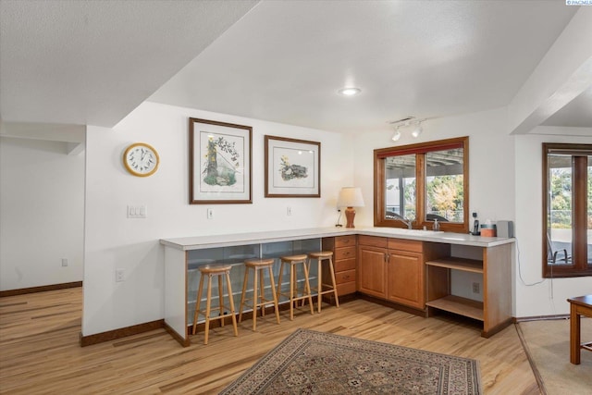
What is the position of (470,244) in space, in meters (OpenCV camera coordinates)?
(1.66, 0.45, 3.23)

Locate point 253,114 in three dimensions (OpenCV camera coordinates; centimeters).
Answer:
(-48, -95, 386)

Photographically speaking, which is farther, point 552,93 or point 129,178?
point 129,178

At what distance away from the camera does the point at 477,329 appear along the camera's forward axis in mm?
3342

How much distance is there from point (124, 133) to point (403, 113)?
2968 mm

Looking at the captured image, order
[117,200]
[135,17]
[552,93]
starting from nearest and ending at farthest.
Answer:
1. [135,17]
2. [552,93]
3. [117,200]

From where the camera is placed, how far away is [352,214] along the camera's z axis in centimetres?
477

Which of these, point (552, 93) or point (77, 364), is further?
point (77, 364)

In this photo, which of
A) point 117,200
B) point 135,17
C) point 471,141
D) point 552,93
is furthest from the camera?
point 471,141

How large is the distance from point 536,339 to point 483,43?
2.69 meters

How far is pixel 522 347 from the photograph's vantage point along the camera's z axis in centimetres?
295

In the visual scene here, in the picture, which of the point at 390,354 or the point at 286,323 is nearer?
the point at 390,354

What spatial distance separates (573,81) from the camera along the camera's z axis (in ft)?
6.73

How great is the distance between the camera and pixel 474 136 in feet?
12.7

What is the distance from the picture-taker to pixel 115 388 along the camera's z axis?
2322 mm

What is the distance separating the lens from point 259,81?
9.21 feet

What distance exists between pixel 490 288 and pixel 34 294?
5.92 metres

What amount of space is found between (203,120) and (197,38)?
7.58 feet

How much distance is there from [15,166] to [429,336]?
5.87m

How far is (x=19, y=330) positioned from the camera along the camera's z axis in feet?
11.3

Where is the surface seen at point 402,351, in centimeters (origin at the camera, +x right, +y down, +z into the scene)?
(90, 130, 285)

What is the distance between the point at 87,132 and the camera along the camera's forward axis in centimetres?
308

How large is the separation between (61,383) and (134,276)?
41.7 inches
